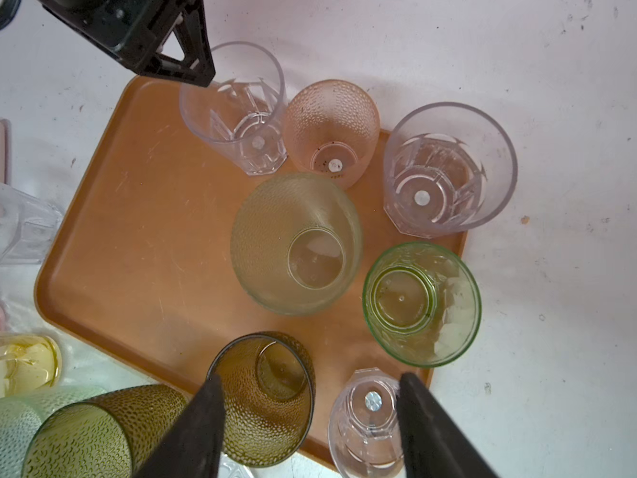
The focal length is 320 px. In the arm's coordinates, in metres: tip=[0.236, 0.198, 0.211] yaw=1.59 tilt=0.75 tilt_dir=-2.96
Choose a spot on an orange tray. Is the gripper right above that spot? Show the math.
Orange tray: at (137, 284)
Where the gripper would land: (336, 332)
Offset right in the image ~ -0.193 m
Offset up in the image ~ 0.043 m
Image right, in the arm's axes = (cos(yaw), sin(yaw)) = (cos(1.59), sin(1.59)) = (-0.019, 1.000)
Image up, in the arm's axes = (-sin(yaw), cos(yaw)) = (-1.000, -0.019)
Move = offset right * image right + offset up * image up = -0.193 * (-0.019, 1.000) + 0.043 * (-1.000, -0.019) = (-0.039, -0.194) m
Target = tip + move = (0.236, 0.198) + (-0.039, -0.194) = (0.197, 0.004) m
Distance to move = sqrt((-0.039)**2 + (-0.194)**2) = 0.198 m
Lined up (within 0.02 m)? 0.198 >= 0.02, so no
